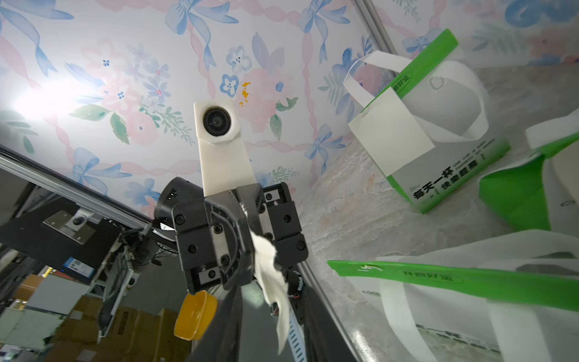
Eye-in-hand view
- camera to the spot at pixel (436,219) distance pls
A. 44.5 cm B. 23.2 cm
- A.
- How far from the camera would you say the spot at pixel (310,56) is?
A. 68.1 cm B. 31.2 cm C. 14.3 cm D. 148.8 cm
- A.
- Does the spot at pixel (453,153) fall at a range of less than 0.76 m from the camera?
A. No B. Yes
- B.
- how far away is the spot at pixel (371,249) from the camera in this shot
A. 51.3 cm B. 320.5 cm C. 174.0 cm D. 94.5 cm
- A.
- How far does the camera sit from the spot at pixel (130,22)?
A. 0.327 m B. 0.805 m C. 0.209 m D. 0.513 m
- D.
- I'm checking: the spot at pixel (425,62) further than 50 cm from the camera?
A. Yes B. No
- B.
